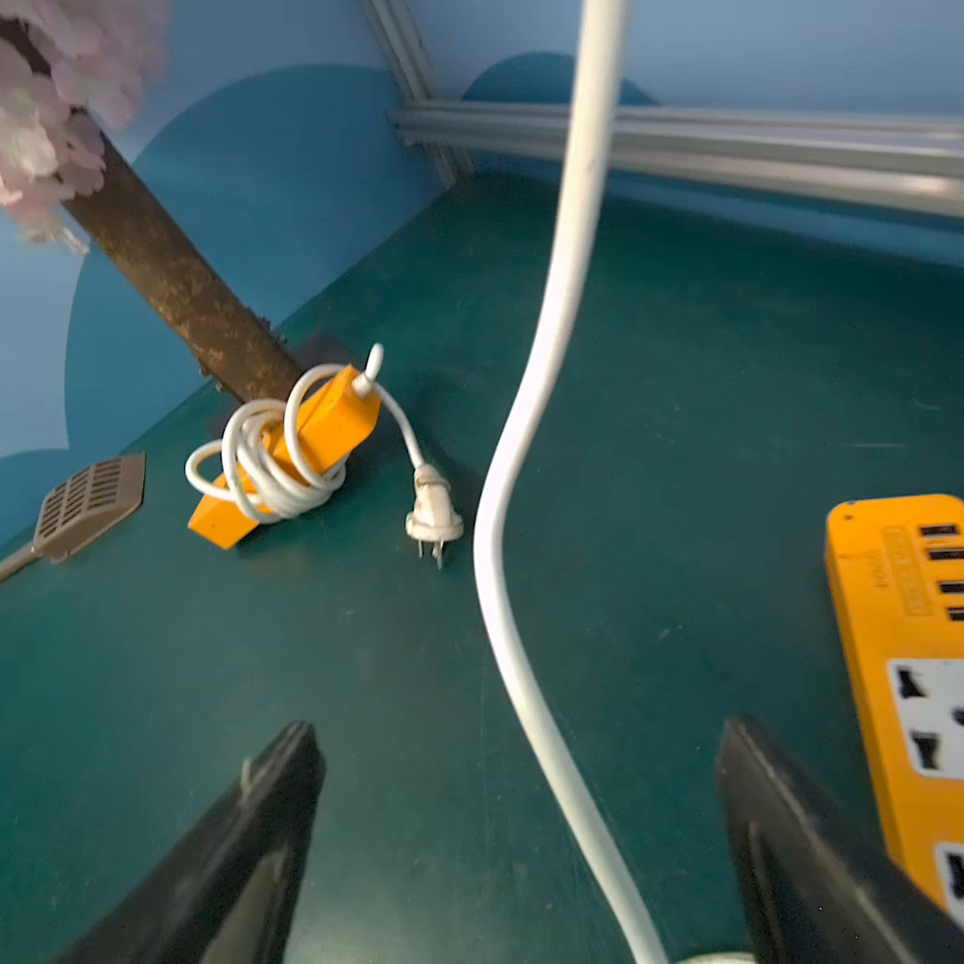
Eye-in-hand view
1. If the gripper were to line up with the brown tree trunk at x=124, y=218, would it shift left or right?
That's left.
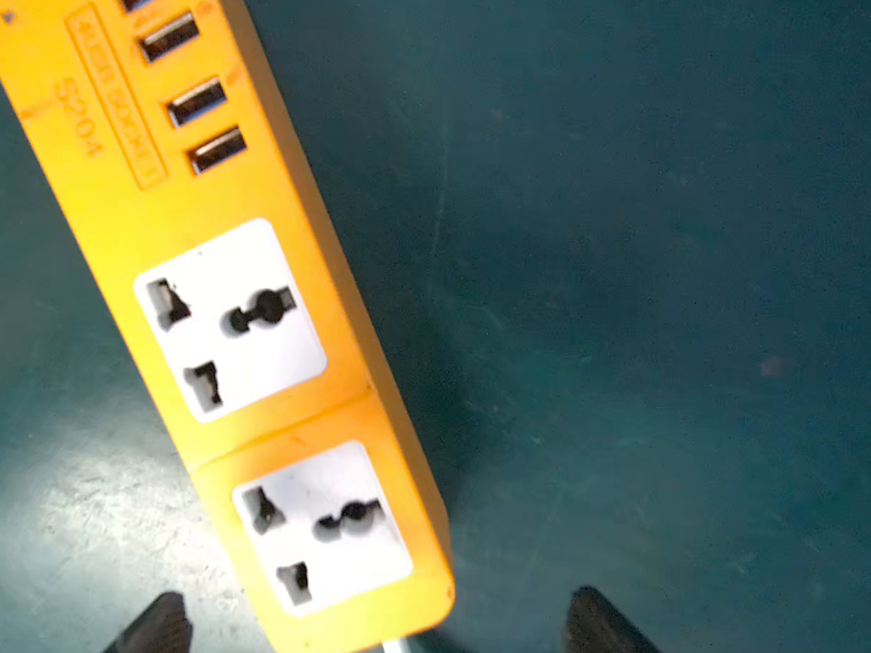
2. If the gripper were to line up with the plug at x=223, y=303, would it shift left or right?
That's left.
